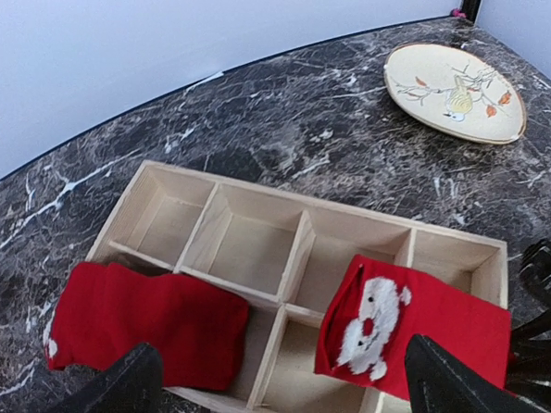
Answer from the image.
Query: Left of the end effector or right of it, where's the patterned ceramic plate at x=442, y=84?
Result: right
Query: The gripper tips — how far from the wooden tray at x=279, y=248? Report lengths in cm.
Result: 17 centimetres
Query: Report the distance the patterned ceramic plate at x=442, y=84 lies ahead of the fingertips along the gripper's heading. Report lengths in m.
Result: 0.33 metres
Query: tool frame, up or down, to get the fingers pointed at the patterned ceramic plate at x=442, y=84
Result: up
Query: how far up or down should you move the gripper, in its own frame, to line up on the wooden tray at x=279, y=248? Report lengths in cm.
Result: down 7 centimetres
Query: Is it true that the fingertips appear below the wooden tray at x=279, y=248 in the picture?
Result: yes
